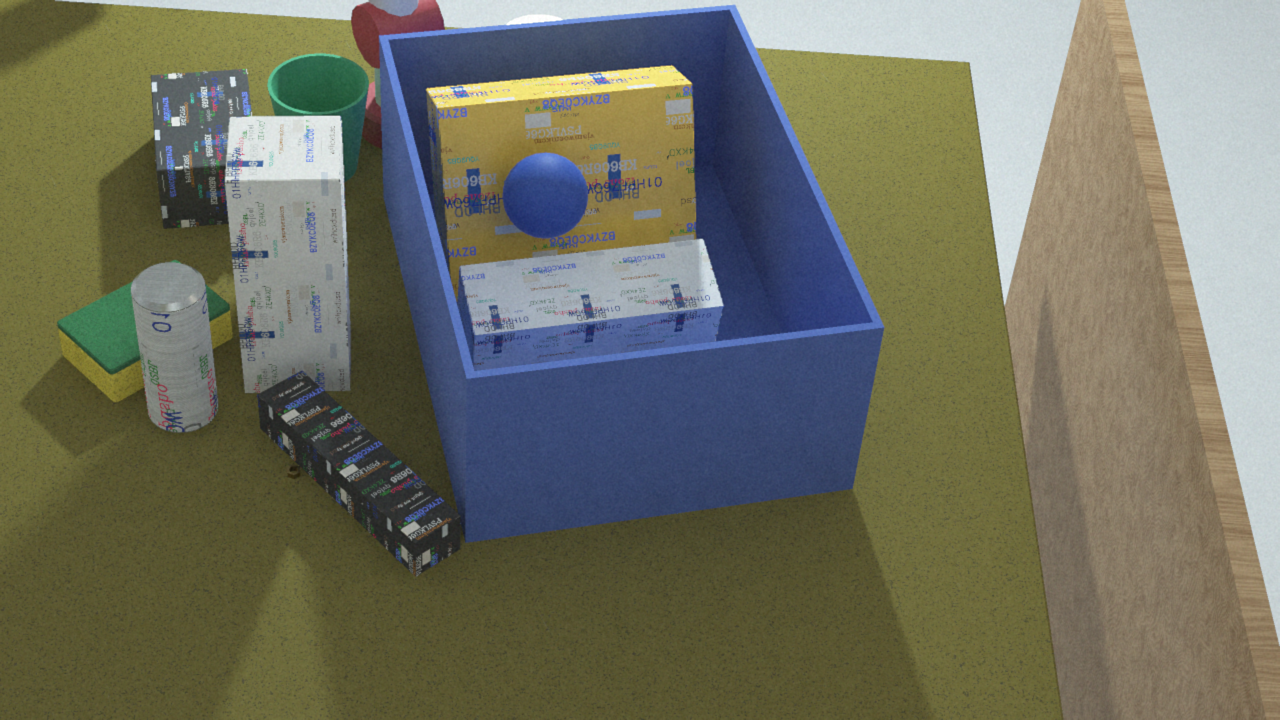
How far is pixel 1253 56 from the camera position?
130.27 inches

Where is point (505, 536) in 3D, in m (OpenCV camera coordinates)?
(-0.099, 0.130, 1.561)

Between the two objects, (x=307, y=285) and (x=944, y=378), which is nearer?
(x=307, y=285)

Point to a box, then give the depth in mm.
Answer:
(579, 125), 1672 mm

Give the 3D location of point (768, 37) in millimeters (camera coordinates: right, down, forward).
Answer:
(198, -498, 3264)

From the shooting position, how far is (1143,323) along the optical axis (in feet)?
5.540

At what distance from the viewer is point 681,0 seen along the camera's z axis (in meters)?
3.321

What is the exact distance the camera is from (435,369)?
160.8 cm

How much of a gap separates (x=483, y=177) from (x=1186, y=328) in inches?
21.78

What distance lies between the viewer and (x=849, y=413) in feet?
5.104

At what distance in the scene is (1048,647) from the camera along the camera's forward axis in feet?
4.983

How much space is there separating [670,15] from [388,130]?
0.830ft

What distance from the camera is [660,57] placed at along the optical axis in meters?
1.787

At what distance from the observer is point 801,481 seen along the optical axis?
5.240 ft

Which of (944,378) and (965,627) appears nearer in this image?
(965,627)

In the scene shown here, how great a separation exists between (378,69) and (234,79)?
0.124 metres

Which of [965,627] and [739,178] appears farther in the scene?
[739,178]

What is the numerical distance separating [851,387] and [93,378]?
587 mm
